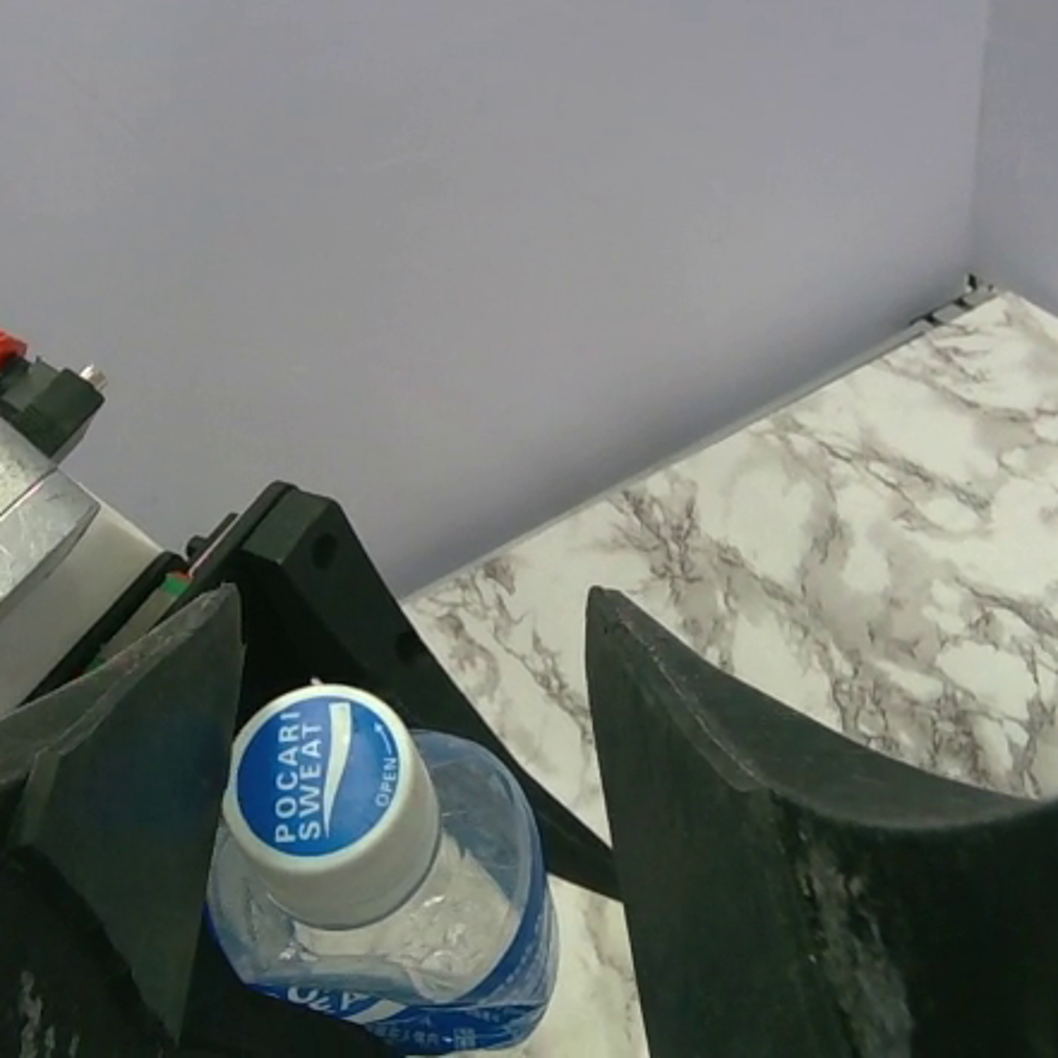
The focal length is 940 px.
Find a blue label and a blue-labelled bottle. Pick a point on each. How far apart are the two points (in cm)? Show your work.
Blue label: at (320, 771), depth: about 14.2 cm
Blue-labelled bottle: at (377, 879), depth: about 14.1 cm
Offset in the image plane: about 1.8 cm
Depth offset = 14.2 - 14.1 = 0.1 cm
Total distance = sqrt(offset in the image plane^2 + depth offset^2) = sqrt(1.8^2 + 0.1^2) = 1.8 cm
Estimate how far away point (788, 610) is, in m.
0.632
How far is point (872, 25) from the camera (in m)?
0.627
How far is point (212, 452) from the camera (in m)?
0.636
